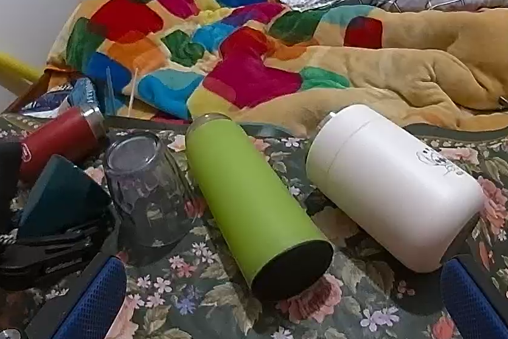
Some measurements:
With the photo rotated by one half turn, is the white canister at (411, 197) to the left or right of the green bottle at (272, 238)?

left

If a plate must go to the left of both the white canister at (411, 197) and the green bottle at (272, 238) in the image, which one must it go beside, the white canister at (411, 197) or the green bottle at (272, 238)?

the green bottle

